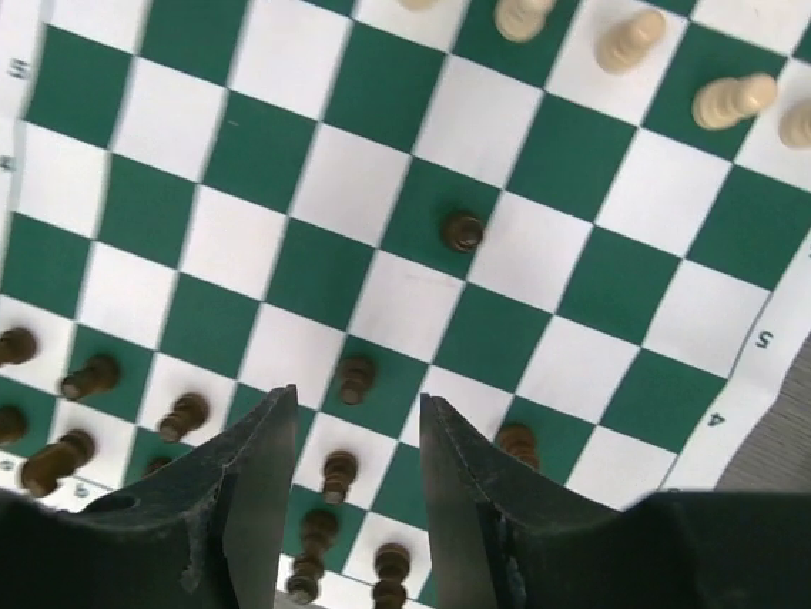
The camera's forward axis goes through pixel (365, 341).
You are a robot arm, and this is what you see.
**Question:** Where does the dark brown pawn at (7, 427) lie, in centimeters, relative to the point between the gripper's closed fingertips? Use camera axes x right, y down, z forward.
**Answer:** (-15.5, 2.0, 9.4)

